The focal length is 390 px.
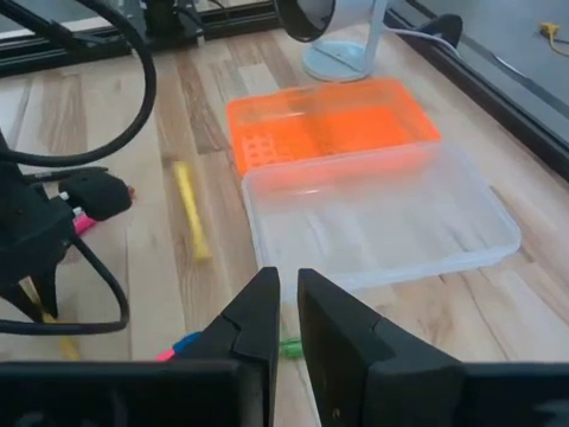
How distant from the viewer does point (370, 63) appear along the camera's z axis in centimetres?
53.7

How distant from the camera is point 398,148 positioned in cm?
39.6

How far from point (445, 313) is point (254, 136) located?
0.277 m

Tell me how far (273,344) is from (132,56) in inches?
25.80

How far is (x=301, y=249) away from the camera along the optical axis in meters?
0.357

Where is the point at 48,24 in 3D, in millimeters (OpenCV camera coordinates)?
(-352, -282, 545)

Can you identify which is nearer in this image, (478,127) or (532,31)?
(478,127)

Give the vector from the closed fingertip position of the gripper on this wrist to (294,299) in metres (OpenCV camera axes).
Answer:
(0.007, 0.052, 0.215)

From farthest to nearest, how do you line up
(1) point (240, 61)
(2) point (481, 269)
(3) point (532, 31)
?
1. (3) point (532, 31)
2. (1) point (240, 61)
3. (2) point (481, 269)

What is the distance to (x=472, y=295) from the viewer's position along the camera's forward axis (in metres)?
0.331

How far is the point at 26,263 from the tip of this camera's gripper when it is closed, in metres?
0.206

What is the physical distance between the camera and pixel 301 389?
27.9cm

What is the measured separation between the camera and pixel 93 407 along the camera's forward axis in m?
0.035

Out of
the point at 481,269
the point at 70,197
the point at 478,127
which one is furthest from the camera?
the point at 478,127

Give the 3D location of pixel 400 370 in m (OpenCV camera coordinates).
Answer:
(0.016, 0.022, 0.054)

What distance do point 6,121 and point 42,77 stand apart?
113mm

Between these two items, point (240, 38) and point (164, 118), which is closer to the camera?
point (164, 118)

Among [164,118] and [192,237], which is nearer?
[192,237]

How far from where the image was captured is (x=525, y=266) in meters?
0.351

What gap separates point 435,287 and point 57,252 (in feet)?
0.967

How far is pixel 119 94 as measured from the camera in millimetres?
535

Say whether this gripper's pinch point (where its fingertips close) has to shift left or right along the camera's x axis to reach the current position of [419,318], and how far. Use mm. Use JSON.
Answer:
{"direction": "right", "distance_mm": 106}

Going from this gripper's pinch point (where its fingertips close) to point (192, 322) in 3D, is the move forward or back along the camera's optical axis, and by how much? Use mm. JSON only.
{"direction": "forward", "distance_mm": 202}

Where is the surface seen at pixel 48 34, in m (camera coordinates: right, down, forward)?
(-0.357, -0.270, 0.552)

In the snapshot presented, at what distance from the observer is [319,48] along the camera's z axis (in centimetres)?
58.4

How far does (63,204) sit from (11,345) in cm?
14.3

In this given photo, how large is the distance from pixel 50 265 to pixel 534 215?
1.387 feet
